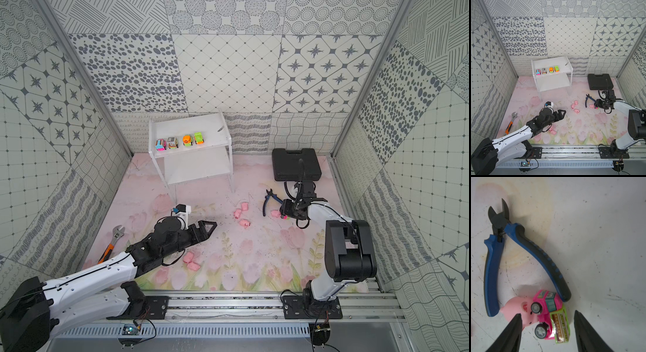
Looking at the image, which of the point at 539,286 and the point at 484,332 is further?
the point at 484,332

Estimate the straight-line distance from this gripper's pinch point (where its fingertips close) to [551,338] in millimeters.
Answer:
27

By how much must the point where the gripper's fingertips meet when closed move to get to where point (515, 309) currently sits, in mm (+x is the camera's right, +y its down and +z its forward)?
(-41, 1, 17)

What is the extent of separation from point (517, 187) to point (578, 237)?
108 millimetres

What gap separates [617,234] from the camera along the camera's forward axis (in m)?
0.11

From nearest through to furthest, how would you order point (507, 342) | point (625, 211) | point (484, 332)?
point (507, 342) < point (625, 211) < point (484, 332)

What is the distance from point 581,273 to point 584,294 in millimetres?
22

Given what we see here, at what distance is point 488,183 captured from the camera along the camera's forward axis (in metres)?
0.14

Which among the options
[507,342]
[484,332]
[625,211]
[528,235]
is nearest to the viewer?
[507,342]

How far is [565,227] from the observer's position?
119mm

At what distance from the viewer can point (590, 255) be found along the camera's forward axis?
11.6 centimetres

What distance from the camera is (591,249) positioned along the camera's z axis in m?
0.12

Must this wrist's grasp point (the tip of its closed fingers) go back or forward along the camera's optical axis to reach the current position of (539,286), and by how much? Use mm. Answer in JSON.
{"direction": "forward", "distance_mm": 34}

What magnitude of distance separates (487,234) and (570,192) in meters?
0.13

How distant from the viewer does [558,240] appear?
0.12 metres

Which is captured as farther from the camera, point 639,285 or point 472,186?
point 472,186

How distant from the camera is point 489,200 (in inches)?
5.51

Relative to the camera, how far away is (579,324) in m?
0.09

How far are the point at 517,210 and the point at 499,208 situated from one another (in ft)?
0.11

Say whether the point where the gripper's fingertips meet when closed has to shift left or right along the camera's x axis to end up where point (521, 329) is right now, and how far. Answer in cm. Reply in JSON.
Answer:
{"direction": "left", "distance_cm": 2.6}

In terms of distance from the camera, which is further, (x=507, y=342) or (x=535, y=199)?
(x=535, y=199)

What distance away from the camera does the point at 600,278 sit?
0.12 metres

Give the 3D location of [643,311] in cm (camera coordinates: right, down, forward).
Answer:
(8.4, 4.4, 11.0)

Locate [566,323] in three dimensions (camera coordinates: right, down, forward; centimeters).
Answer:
(0.8, 5.8, 10.7)

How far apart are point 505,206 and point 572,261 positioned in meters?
0.11

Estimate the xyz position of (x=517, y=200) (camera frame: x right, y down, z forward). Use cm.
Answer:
(-5.8, -8.4, 13.0)

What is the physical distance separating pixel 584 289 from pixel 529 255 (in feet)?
0.26
